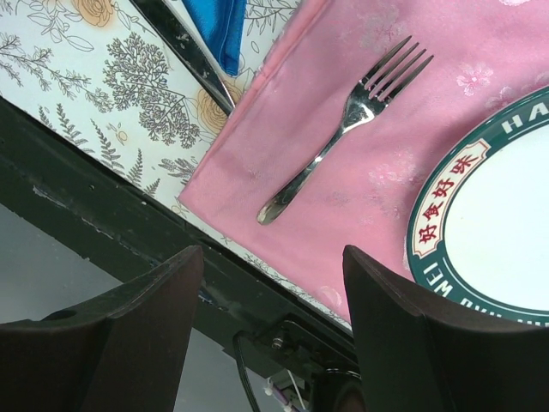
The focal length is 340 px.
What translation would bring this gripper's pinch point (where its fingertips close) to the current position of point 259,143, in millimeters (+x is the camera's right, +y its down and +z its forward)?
(-9, -64, 81)

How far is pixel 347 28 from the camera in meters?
0.179

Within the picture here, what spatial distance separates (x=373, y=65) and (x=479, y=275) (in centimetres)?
16.6

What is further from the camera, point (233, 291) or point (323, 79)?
point (233, 291)

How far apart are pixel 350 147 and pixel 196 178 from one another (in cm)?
11.7

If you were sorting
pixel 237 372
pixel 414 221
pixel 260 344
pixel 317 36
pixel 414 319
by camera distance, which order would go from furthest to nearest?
pixel 237 372, pixel 260 344, pixel 414 221, pixel 317 36, pixel 414 319

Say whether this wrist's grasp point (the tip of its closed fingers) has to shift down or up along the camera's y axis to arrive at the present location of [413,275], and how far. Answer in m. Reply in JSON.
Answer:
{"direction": "down", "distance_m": 0.027}

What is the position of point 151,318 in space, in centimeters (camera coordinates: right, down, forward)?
(-3.3, 2.9, 8.9)

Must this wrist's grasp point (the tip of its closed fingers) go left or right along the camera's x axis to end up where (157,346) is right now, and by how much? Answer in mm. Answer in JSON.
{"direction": "left", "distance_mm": 32}

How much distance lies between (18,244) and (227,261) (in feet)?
0.846

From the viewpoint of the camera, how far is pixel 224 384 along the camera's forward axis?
1.424 feet

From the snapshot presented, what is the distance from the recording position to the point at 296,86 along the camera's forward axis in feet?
0.668

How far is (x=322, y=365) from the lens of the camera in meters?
0.351

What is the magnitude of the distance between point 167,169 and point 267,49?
0.124 meters

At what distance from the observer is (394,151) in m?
0.215

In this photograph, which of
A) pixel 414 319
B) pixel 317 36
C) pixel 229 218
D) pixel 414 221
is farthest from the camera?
pixel 229 218

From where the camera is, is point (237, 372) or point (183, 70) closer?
point (183, 70)

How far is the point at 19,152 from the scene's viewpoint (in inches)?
12.00

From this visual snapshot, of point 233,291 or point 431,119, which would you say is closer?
point 431,119

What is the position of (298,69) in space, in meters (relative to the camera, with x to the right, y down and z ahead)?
(0.014, -0.082, 0.197)

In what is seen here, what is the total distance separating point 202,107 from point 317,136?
0.277 feet

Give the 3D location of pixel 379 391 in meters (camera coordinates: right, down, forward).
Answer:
(0.031, 0.053, 0.098)

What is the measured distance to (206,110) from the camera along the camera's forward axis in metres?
0.238

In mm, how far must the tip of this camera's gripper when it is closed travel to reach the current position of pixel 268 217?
119

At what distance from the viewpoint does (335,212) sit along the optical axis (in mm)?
251

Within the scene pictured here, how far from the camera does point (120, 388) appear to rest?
72 mm

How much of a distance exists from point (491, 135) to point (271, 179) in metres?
0.138
